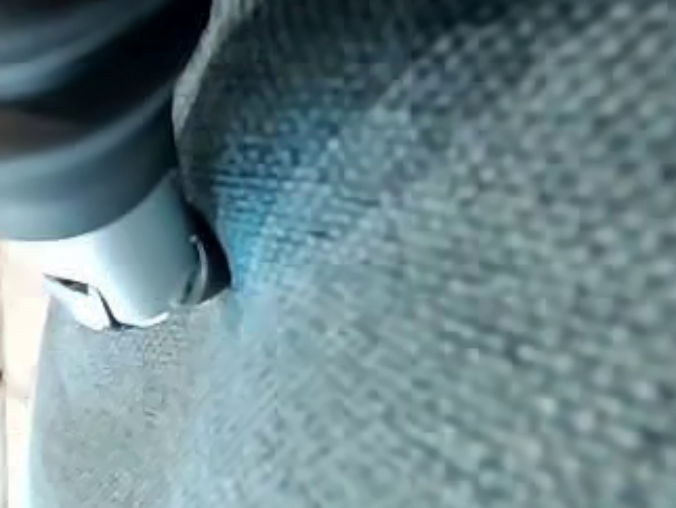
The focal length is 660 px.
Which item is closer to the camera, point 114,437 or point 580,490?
point 580,490

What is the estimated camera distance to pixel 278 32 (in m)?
0.103

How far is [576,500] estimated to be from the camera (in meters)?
0.073

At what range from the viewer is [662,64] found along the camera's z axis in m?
0.071

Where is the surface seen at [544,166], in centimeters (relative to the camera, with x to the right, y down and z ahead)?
(2.3, -1.0, 7.8)

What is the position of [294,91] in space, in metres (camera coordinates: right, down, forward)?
(-0.007, -0.025, 0.100)

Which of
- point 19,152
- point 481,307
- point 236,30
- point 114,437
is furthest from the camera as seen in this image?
point 114,437

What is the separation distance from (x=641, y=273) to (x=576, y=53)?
0.025 m

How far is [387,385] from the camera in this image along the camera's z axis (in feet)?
0.297

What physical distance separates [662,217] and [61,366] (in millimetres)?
140

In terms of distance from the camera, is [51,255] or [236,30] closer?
[51,255]

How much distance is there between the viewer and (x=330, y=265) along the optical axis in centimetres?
9.8

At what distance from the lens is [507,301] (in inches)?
3.14

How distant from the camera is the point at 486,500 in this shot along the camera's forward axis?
0.080 metres

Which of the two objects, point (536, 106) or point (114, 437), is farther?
point (114, 437)

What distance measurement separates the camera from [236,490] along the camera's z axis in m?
0.109

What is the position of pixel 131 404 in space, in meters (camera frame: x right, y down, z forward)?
(-0.044, 0.032, 0.139)

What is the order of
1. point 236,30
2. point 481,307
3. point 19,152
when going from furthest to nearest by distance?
point 236,30 → point 481,307 → point 19,152

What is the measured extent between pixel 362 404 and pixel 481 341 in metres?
0.021

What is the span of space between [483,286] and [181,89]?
67 mm

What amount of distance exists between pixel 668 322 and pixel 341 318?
4.1cm

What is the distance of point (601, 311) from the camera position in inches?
2.86

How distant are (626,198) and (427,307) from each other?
0.087 ft
